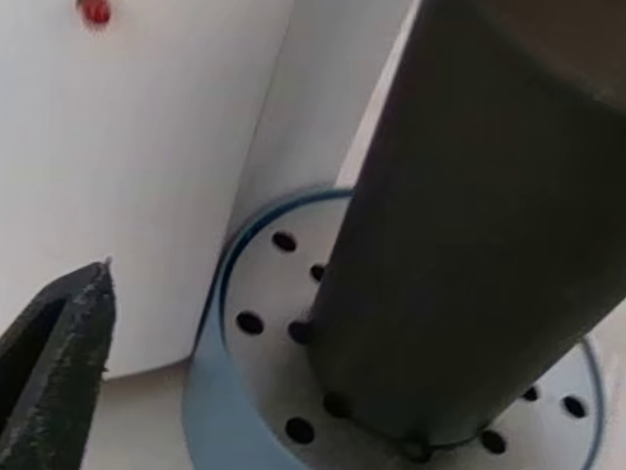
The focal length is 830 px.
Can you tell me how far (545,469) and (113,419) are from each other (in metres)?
0.129

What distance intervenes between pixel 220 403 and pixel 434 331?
0.067 metres

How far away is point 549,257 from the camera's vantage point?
15.9 cm

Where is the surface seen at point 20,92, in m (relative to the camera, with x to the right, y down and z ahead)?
(-0.055, -0.026, 0.160)

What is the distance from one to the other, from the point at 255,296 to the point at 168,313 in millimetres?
24

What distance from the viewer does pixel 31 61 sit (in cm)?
15.5

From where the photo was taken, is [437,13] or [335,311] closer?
[437,13]

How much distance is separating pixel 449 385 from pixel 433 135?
0.065m

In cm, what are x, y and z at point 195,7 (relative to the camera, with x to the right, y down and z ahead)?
(-2.1, -4.1, 15.7)

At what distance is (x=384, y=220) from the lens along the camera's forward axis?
0.589 feet

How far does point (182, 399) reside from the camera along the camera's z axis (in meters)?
0.252

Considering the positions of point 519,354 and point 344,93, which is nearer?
point 519,354

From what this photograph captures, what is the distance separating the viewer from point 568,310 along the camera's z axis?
0.562 feet

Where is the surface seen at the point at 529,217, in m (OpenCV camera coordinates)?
(0.040, -0.003, 0.154)

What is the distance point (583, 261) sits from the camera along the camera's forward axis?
0.159 metres

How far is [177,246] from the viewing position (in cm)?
20.7

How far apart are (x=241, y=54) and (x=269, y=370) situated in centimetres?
8.5

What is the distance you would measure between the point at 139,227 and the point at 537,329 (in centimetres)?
9.3

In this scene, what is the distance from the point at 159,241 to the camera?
20.2 centimetres

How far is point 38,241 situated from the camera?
189 millimetres
